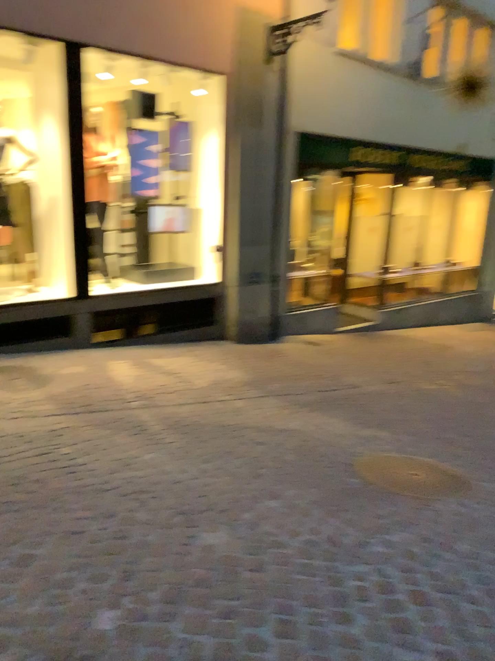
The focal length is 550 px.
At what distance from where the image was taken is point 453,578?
7.25ft

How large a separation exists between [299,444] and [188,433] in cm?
75

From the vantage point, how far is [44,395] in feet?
13.6

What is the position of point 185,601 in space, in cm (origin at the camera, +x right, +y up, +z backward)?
(-21, -98, -192)

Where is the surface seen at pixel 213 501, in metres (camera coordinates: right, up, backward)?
(-0.16, -0.88, -2.70)

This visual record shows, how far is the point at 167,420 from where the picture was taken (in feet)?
12.7

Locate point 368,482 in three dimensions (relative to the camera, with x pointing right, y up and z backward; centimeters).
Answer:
(69, -91, -311)

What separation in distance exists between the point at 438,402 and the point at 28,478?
11.7 feet

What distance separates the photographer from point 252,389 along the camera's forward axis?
493 cm

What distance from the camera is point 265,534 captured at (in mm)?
2424

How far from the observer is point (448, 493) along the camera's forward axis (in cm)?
307

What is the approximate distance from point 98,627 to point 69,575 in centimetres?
32

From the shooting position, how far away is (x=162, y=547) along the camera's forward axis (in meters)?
2.25

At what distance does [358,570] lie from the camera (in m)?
2.20

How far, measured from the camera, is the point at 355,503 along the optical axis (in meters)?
2.83

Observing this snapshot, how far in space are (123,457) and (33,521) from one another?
0.82 metres

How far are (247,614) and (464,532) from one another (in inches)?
49.8
